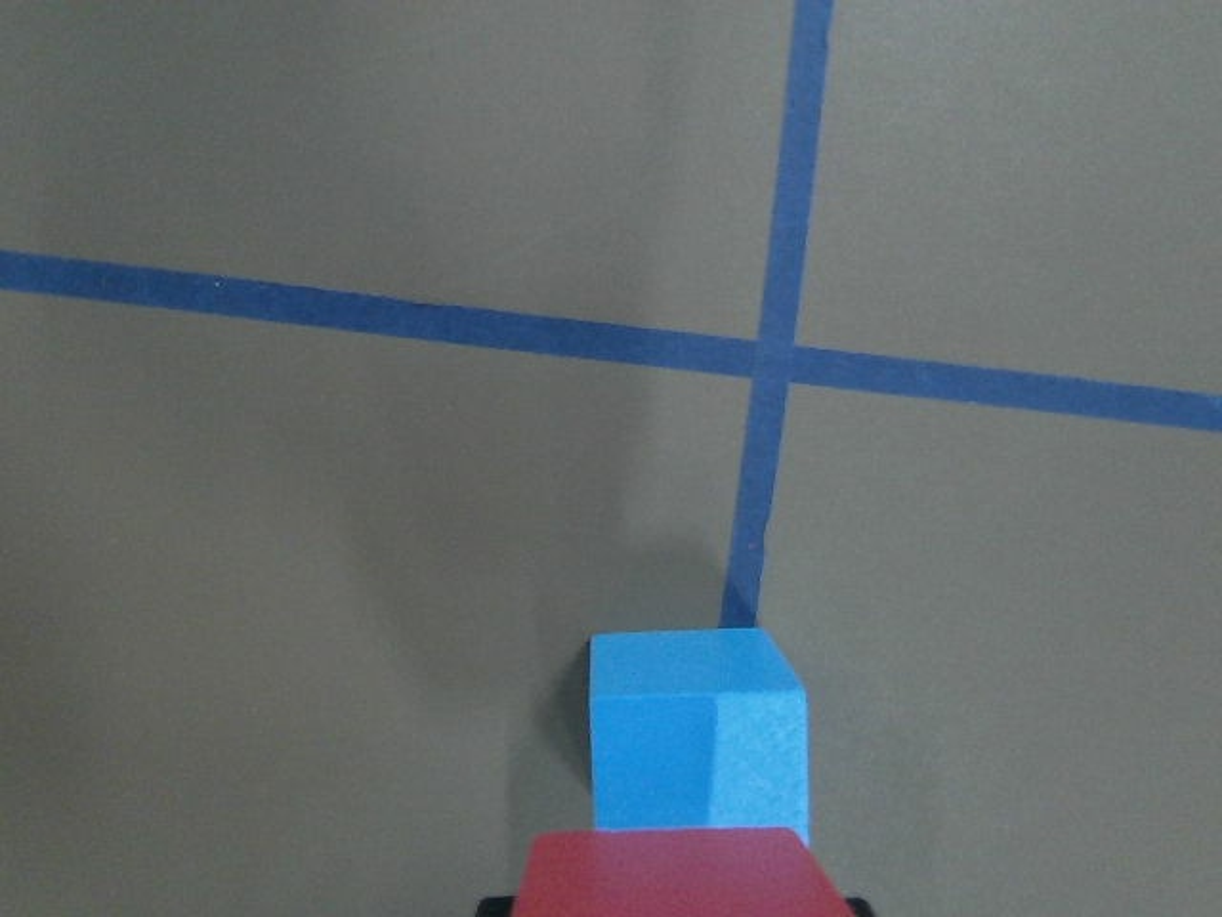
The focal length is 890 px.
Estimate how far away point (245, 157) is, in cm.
22.7
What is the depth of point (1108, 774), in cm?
25.3
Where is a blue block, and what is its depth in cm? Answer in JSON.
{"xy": [697, 711], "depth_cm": 19.0}
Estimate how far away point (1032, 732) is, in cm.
25.1
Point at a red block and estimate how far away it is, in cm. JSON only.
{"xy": [707, 870], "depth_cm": 15.1}
